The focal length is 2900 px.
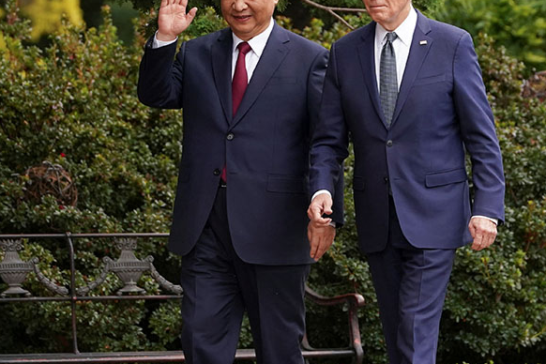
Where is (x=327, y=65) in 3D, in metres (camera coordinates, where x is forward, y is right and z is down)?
(11.70, 0.22, -0.47)

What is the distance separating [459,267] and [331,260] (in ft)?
2.49

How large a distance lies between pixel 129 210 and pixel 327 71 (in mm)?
6190

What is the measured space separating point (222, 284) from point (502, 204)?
1.34 meters

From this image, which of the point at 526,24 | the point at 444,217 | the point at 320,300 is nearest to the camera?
the point at 444,217

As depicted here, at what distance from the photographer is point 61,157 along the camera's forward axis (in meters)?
16.9

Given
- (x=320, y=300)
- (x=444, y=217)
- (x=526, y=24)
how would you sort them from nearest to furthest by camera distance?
(x=444, y=217)
(x=320, y=300)
(x=526, y=24)

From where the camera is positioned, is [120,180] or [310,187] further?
[120,180]

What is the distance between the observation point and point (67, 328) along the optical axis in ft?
53.0

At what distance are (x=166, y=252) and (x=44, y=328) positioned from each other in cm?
108

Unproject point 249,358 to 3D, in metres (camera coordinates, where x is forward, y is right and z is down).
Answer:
(14.41, -0.12, 0.88)

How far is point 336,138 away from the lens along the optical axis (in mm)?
11333

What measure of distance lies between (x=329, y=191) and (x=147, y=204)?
597 cm

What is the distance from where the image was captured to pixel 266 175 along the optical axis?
452 inches

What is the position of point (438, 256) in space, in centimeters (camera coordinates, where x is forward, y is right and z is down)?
(1105, 63, 28)

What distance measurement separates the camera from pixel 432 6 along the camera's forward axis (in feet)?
47.1

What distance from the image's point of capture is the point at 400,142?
439 inches

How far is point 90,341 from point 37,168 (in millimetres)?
1158

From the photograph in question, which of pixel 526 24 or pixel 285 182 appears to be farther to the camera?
pixel 526 24

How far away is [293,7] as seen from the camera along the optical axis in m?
20.7

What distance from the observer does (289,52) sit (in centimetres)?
1176

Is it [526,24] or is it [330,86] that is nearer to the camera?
[330,86]

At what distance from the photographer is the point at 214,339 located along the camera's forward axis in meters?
11.5
